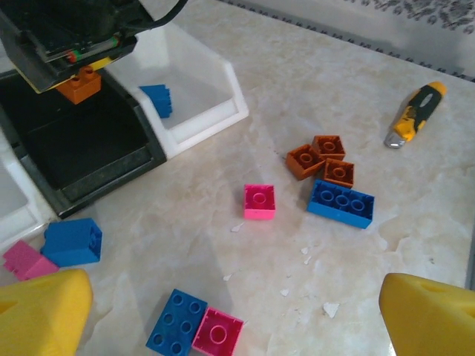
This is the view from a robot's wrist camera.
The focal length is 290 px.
Scanning the photo from the right edge inward, does the orange brick at (82, 87) show up earlier than the pink lego at (260, 198)? Format: JSON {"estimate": "no"}
Scanning the photo from top to bottom, do you reach the magenta brick at (218, 333) before the orange brick at (82, 87)? Format: JSON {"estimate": "no"}
If only the left half of the picture were kept, would the orange brick at (82, 87) be cropped out? Format: JSON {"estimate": "no"}
Dragging the blue lego at (334, 202) to the left in the image: toward the centre or away from the centre? Format: JSON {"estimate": "toward the centre"}
To find the magenta brick at (218, 333) in the image after spotting the blue lego at (334, 202), should I look left or right? Format: JSON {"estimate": "left"}
